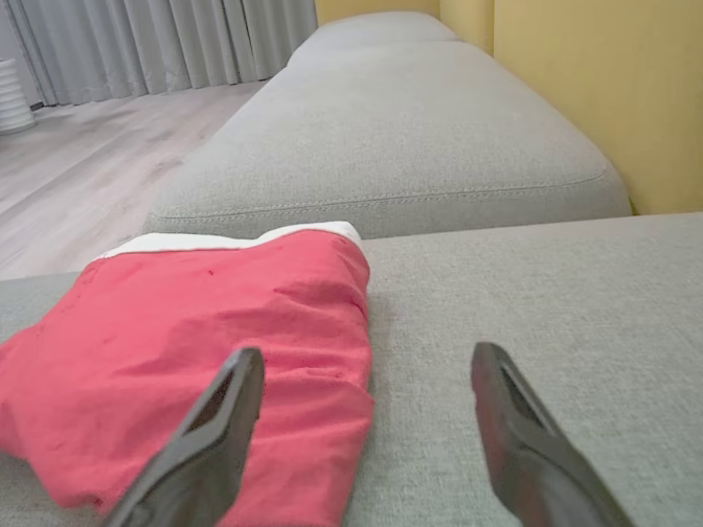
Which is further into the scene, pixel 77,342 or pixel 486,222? pixel 486,222
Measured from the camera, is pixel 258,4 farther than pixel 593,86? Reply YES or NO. YES
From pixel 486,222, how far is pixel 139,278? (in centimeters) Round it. 38
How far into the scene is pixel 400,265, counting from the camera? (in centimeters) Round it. 32
